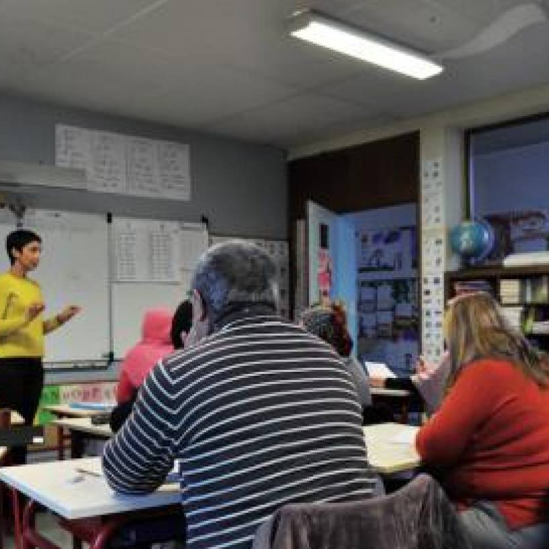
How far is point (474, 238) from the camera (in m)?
5.87
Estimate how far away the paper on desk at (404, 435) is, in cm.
259.0
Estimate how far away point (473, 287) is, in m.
5.95
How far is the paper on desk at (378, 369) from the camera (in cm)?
353.1
